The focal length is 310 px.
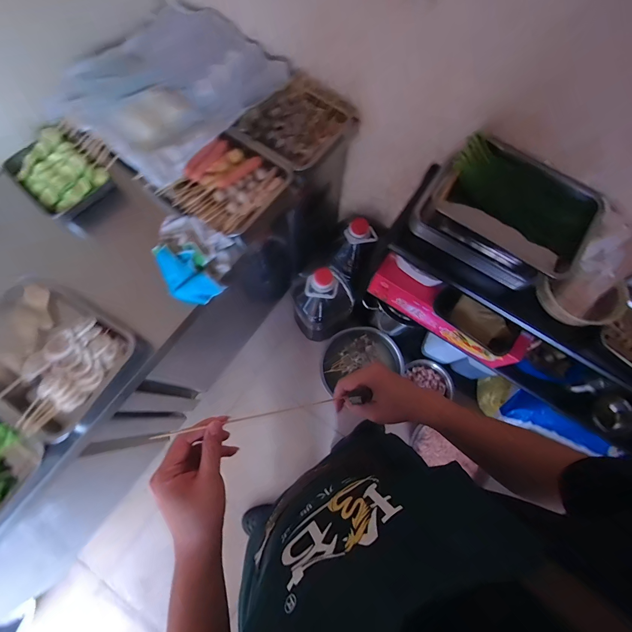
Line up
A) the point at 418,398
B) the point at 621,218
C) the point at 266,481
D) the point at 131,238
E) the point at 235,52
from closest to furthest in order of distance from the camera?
the point at 418,398, the point at 621,218, the point at 235,52, the point at 131,238, the point at 266,481

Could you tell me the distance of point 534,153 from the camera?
845 mm

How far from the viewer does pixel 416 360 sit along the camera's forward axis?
5.062ft

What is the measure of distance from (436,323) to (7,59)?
7.792 ft

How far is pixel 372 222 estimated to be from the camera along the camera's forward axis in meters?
1.360

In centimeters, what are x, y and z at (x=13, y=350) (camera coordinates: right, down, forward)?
(-69.3, 7.9, 71.8)

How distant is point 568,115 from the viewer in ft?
2.114

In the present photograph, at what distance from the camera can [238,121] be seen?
88.5cm

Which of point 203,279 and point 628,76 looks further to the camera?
point 203,279

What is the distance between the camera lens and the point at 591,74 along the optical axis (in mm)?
529

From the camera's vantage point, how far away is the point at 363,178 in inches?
47.60

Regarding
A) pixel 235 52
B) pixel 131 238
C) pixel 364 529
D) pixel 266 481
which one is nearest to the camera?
pixel 364 529

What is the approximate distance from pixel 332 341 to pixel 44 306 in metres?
1.084

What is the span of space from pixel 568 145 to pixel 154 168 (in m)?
0.996

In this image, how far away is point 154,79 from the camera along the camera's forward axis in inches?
35.81

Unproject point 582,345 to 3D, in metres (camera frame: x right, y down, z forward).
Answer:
(0.696, 0.077, 0.819)

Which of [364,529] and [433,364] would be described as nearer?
[364,529]

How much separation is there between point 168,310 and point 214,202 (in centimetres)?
44.9

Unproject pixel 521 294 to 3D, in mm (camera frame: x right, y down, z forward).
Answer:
(545, -58, 833)

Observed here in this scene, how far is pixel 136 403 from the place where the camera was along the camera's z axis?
119.0 centimetres

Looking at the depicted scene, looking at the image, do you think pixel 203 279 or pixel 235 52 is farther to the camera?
pixel 235 52

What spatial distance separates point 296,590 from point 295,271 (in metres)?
1.186

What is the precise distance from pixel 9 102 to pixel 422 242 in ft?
7.391
